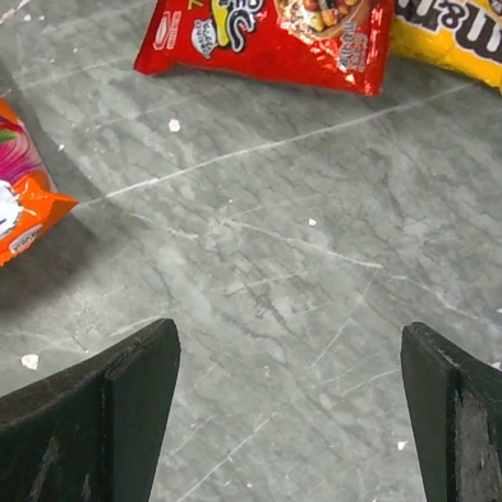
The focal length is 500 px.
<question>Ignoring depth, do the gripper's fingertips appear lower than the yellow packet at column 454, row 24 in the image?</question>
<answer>Yes.</answer>
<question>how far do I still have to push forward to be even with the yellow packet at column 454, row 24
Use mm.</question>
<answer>174 millimetres forward.</answer>
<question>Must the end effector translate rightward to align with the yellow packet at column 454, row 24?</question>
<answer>yes</answer>
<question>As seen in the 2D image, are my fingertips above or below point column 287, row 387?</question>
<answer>Above.</answer>
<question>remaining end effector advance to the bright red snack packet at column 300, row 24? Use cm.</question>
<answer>Approx. 15.4 centimetres.</answer>
